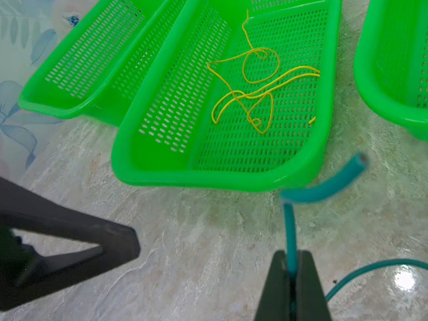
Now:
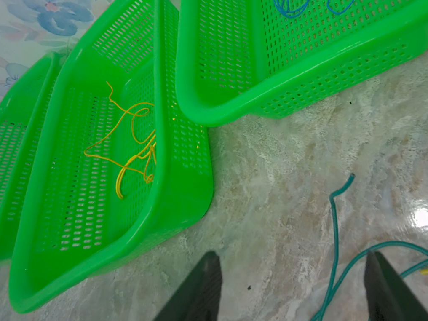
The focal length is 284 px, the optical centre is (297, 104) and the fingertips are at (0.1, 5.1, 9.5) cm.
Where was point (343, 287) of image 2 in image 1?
out of view
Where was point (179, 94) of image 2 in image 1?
[359, 79]
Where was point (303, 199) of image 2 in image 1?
[425, 232]
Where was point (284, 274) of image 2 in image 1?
[381, 291]
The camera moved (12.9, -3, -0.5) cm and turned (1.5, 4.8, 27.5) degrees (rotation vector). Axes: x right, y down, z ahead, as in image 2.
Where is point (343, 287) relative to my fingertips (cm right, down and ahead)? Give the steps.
Match in image 1: out of view, so can't triangulate
Depth ≈ 22.6 cm
Right of the camera ≈ 3.7 cm
Down from the camera ≈ 13.6 cm
Offset = (right, down, depth) - fingertips = (3.7, 13.6, 22.6) - (0.1, 5.1, 9.5) = (3.6, 8.5, 13.1) cm
Between the fingers? no
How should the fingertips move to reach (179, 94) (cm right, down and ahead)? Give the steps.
Match in image 1: (359, 79)
Lens distortion: small
With the camera's turn undone = (359, 79) rotated by (-1.5, -4.8, -27.5) degrees = (319, 67)
Shift in x = 319 - 179 = 140 px
Pixels from centre = 319 - 297 = 22 px
Depth = (focal length × move right - pixels from centre × move ahead) / shift = (284 × 12.9 - 22 × (-0.5)) / 140 = (3663.6 - (-11)) / 140 = 3674.6 / 140 = 26.2 cm
Right of the camera = (x - centre x) × depth / focal length = (179 - 297) × 26.2 / 284 = -10.9 cm
Down from the camera = (y - centre y) × depth / focal length = (94 - 104) × 26.2 / 284 = -0.9 cm
Offset = (right, down, depth) - fingertips = (-10.9, -0.9, 26.2) - (0.1, 5.1, 9.5) = (-11.0, -6.0, 16.7) cm
Between the fingers? no
